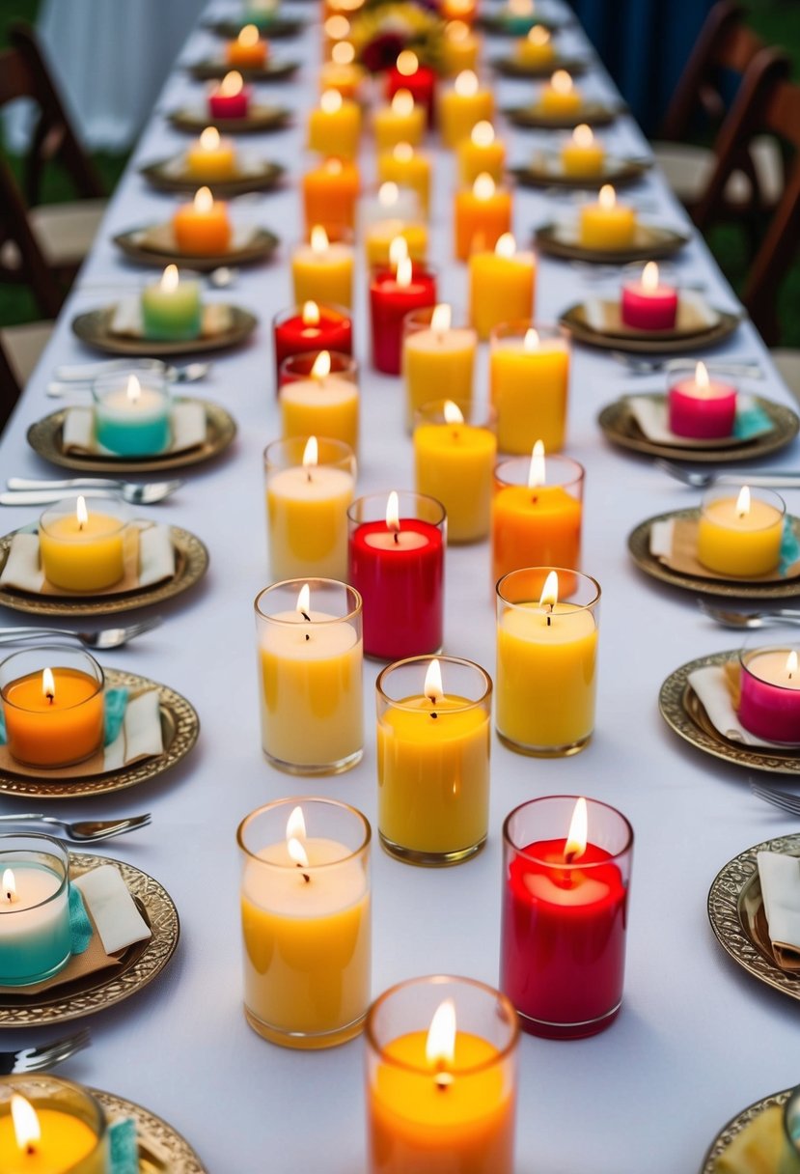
Work out how far the gold charger plate at [108, 462] is from the camera's viewpoint. Don't use digits. Answer: Seven feet.
So how far away from us is the yellow candle at [456, 468] in this picture? Don't use digits. Answer: Seven feet.
Out of the clear glass votive holder at [305, 920] and the folded napkin at [179, 430], which is closer in? Answer: The clear glass votive holder.
Tell me if the yellow candle at [456, 468] would slide into a 0.2 feet opening without touching the sides. Answer: Nope.
Which of the pink candle at [702, 406] and the red candle at [565, 917] is at the greater distance from the camera? Answer: The pink candle.
